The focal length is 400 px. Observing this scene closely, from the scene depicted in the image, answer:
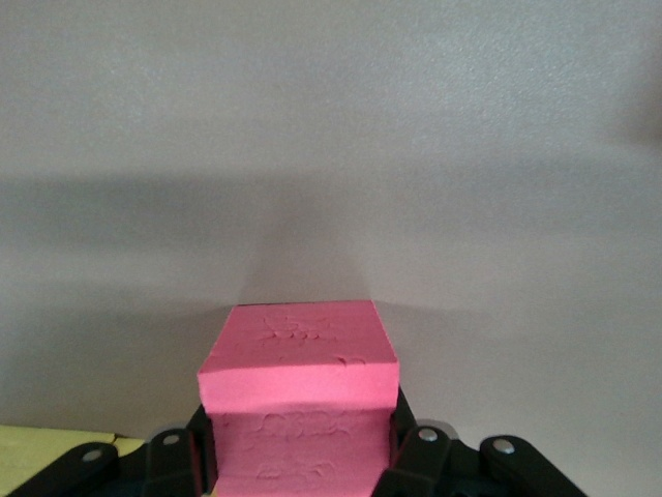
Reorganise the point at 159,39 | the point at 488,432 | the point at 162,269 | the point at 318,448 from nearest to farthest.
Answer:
the point at 318,448 → the point at 159,39 → the point at 162,269 → the point at 488,432

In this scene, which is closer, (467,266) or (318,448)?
(318,448)

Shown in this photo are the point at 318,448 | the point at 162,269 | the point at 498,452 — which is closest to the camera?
the point at 498,452

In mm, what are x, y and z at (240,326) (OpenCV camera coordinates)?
(-36, 29, 154)

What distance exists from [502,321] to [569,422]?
68mm

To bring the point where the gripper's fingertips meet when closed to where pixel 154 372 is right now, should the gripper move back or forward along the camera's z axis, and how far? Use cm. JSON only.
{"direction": "forward", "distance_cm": 2.1}

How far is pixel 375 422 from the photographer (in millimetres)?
126

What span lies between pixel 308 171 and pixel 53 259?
11.7 centimetres

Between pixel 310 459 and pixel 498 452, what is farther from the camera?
pixel 310 459

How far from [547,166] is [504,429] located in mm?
127

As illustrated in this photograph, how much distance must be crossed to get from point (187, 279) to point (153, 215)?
0.099ft

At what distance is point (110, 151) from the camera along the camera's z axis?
159 mm

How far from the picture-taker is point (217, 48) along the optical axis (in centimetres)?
14.9

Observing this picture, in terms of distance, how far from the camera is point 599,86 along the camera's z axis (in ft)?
0.508

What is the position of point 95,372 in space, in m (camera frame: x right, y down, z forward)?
(-0.111, 0.057, 0.185)

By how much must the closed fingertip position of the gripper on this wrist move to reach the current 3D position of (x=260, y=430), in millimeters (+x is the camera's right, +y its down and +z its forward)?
(-12, -3, -38)

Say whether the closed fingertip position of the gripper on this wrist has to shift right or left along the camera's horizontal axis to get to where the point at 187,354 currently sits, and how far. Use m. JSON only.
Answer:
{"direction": "left", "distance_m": 0.056}

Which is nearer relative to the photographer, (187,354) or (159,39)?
(159,39)

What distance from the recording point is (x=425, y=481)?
0.086 meters

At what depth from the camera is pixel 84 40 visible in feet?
0.488

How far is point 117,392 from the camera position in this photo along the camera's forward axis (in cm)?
18.8

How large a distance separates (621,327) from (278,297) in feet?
0.514

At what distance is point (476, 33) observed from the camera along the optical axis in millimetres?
150

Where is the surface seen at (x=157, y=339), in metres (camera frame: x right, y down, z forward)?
(-0.080, 0.040, 0.180)

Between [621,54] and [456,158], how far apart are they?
7.2cm

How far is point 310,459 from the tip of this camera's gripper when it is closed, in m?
0.036

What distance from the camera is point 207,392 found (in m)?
0.122
